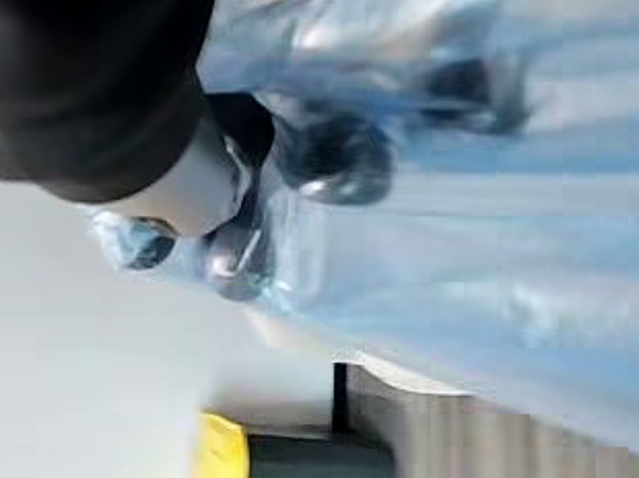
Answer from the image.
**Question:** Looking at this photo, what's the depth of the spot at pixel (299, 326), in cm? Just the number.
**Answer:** 10.9

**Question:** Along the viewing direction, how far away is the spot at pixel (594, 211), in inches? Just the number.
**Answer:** 3.6

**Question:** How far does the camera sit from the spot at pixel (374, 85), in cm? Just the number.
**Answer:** 9.3

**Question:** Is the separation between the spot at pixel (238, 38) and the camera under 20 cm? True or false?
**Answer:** true

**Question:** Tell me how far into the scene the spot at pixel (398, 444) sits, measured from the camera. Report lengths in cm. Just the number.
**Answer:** 133.6

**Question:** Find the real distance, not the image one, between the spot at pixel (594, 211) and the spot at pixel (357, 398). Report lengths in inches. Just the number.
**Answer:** 57.1

